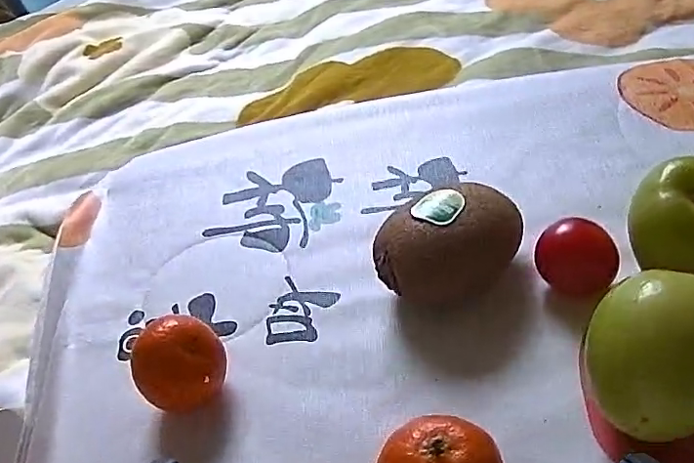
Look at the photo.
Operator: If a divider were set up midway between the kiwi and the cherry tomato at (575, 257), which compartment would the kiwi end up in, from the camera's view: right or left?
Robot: left
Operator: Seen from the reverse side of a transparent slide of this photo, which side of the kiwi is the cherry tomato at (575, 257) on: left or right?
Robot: left
